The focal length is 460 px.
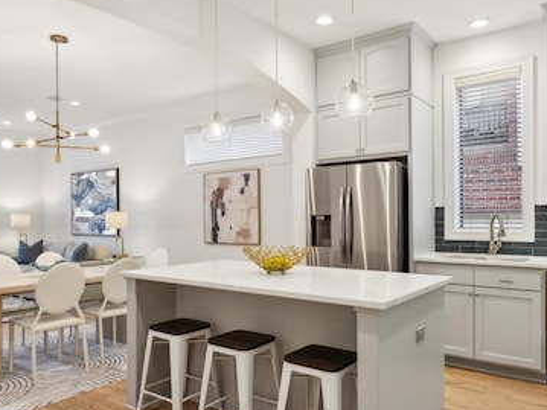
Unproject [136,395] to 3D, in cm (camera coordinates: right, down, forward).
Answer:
(-89, 124, 297)

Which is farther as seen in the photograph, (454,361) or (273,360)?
(454,361)

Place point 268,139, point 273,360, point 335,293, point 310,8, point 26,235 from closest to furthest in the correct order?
point 335,293
point 273,360
point 310,8
point 268,139
point 26,235

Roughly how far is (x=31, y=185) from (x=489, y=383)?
331 inches

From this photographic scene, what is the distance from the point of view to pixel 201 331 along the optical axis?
281 centimetres

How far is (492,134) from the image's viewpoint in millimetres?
4133

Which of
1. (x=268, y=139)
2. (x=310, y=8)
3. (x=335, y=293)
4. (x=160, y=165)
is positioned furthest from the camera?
(x=160, y=165)

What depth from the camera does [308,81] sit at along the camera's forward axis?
4.38 metres

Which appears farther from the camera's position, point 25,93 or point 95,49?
point 25,93

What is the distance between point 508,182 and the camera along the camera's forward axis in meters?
4.05

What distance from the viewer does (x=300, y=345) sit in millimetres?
2588

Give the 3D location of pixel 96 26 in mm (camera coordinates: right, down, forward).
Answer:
(-1475, -1482, 3876)

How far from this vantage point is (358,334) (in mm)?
2018

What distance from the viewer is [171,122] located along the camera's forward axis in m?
6.62

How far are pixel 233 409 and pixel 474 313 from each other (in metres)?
2.02

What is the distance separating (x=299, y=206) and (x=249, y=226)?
1218 mm

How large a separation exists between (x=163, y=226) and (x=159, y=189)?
1.81 ft

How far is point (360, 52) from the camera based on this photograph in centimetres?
420

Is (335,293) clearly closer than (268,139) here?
Yes

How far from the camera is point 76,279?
12.2 feet

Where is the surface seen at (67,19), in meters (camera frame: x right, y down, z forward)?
(-1.64, -1.48, 3.70)

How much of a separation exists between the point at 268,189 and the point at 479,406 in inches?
125

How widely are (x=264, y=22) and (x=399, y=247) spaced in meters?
2.18
